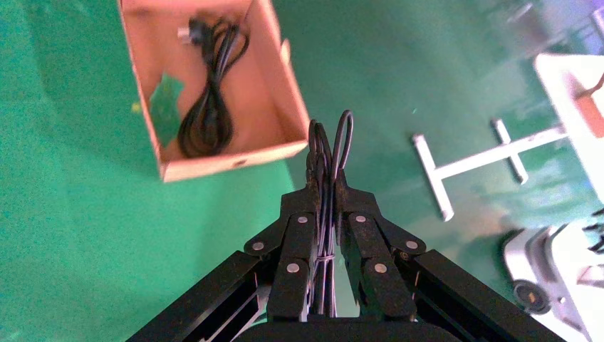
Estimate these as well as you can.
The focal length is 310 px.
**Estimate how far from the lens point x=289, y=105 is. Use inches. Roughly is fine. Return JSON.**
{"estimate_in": 17}

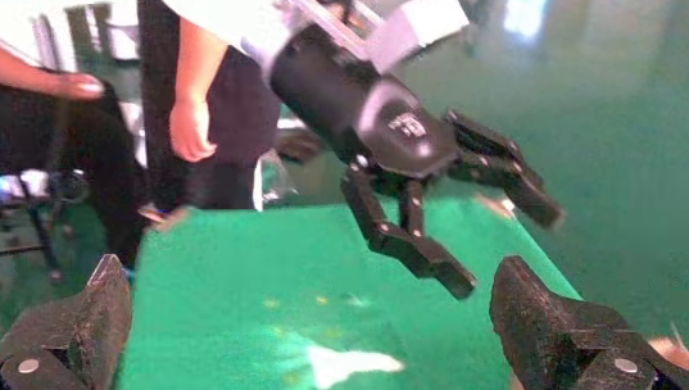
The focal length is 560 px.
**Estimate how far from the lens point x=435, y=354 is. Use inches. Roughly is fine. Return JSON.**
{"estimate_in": 26}

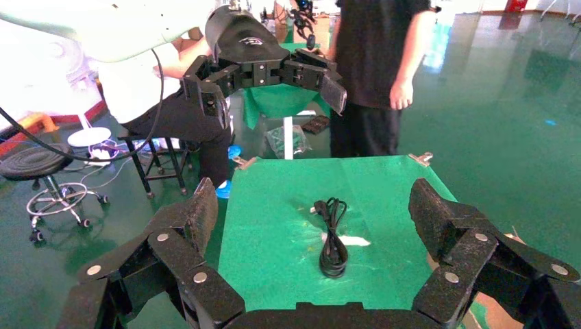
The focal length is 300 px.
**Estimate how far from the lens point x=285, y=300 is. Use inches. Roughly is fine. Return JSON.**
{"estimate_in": 21}

